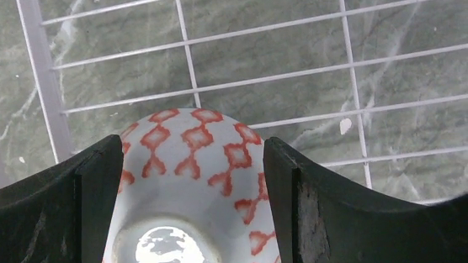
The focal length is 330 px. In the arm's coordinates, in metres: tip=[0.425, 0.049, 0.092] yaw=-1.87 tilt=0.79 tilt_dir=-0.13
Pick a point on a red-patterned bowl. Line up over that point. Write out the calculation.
Red-patterned bowl: at (192, 242)
Going straight down, the gripper lands at: (200, 138)
Error right in the image ≈ 0.001 m
Error up in the image ≈ -0.038 m
Image right, in the arm's axes = (cos(yaw), sin(yaw)) = (cos(-1.87), sin(-1.87)) = (-0.295, -0.956)
Image up, in the arm's axes = (-sin(yaw), cos(yaw)) = (0.956, -0.295)
Move = error right × image right + error up × image up = 0.001 × (-0.295, -0.956) + (-0.038) × (0.956, -0.295) = (-0.037, 0.010) m
Target = tip + move = (0.425, 0.049) + (-0.037, 0.010) = (0.388, 0.059) m
Distance to move = √((-0.037)² + 0.010²) = 0.038 m
Lined up already (within 0.02 m)? 0.038 ≥ 0.02, so no
